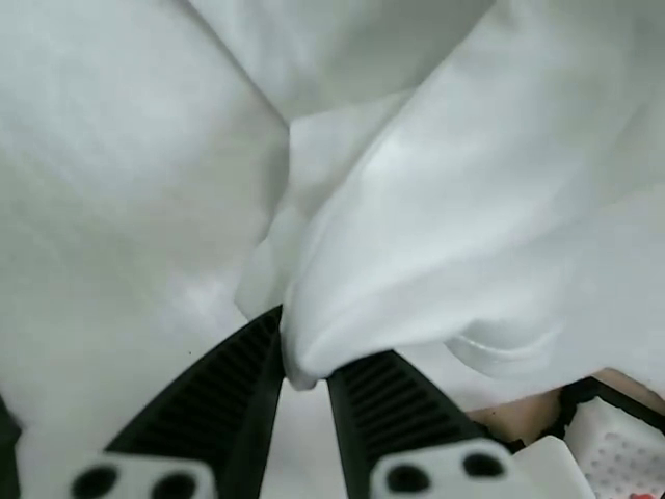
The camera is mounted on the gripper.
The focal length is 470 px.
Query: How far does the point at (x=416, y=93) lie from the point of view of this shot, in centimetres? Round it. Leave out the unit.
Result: 13
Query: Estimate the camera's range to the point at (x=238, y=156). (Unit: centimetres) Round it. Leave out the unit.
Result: 14
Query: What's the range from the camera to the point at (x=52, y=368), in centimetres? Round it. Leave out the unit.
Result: 18
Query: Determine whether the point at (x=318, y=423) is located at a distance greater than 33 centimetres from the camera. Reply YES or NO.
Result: NO
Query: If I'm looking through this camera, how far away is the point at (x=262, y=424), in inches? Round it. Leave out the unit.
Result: 4
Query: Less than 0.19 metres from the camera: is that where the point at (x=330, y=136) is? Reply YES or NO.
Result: YES
